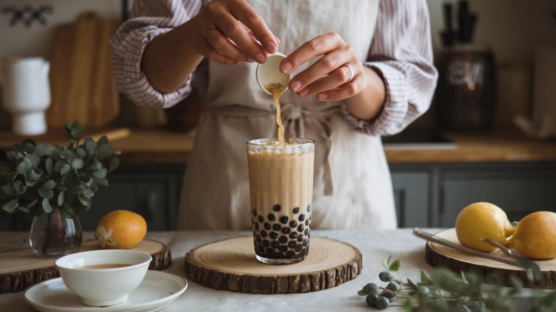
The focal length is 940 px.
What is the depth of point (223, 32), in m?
1.493
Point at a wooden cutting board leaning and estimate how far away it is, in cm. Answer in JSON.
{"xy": [83, 73], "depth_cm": 298.3}
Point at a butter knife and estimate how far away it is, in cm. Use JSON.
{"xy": [464, 248], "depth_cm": 150.7}
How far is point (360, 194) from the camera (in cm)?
190.0
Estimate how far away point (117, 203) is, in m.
2.537
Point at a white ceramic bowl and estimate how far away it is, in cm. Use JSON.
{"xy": [103, 278], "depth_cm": 128.2}
